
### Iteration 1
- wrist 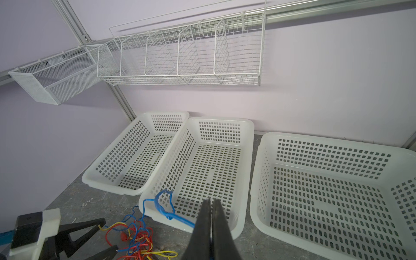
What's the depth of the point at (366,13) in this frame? About 13 inches

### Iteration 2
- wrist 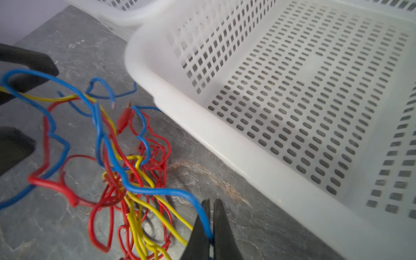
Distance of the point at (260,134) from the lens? About 7 inches
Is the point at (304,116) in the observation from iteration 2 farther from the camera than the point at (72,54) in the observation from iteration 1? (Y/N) N
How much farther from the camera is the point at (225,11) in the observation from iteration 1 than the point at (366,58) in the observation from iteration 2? 8 inches
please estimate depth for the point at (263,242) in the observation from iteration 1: About 14 inches
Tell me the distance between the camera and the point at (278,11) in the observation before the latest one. About 14 inches
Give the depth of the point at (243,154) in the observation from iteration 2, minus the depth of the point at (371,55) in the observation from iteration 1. -11 inches
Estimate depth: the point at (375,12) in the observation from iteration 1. About 13 inches
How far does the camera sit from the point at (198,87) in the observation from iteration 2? About 8 inches
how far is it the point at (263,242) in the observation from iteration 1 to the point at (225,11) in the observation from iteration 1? About 22 inches
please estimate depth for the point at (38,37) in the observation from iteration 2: About 13 inches
